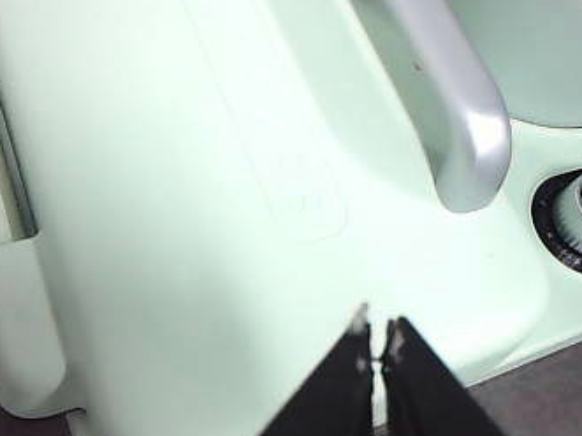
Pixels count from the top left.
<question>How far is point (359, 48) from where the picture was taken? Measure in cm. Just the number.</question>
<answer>31.9</answer>
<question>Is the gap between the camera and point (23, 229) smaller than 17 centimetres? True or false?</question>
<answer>False.</answer>
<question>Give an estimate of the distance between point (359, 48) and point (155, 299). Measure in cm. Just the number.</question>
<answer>13.2</answer>
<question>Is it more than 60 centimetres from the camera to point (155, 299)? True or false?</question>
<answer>False.</answer>
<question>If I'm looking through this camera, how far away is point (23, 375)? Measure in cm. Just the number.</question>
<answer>24.9</answer>
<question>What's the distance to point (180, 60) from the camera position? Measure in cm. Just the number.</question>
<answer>29.8</answer>
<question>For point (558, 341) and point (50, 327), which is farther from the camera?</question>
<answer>point (558, 341)</answer>
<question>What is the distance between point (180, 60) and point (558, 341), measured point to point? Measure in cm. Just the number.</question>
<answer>18.3</answer>
